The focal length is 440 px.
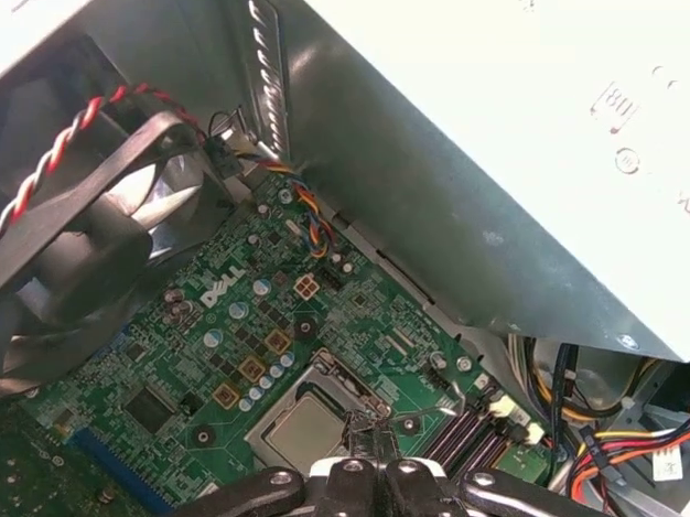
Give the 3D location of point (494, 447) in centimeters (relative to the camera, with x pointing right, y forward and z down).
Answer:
(7.9, 22.8, 10.0)

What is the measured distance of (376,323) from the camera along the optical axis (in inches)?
9.33

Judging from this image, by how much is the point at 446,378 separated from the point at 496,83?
17.4 centimetres

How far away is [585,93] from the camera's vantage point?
0.103 m

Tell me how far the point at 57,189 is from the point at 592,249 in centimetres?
11.6

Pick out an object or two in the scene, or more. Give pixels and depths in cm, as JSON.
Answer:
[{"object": "cpu", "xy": [304, 427], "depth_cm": 22.1}, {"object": "case fan", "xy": [83, 236], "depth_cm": 11.5}, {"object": "grey metal box", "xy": [488, 159], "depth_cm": 9.9}]

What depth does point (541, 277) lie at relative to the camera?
0.396 feet

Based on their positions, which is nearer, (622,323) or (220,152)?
(622,323)

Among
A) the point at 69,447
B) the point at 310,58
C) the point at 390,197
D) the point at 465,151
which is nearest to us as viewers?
the point at 465,151

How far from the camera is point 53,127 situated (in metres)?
0.094

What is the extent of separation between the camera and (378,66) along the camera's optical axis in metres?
0.099

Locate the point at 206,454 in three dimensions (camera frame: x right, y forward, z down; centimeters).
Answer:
(-7.1, 22.1, 10.1)

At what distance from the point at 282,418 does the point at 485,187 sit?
165 mm

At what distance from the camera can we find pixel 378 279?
24.0 centimetres

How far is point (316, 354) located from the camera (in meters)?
0.227

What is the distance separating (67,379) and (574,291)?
23.2 centimetres

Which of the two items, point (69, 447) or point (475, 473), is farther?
point (69, 447)

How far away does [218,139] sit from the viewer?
13.4cm
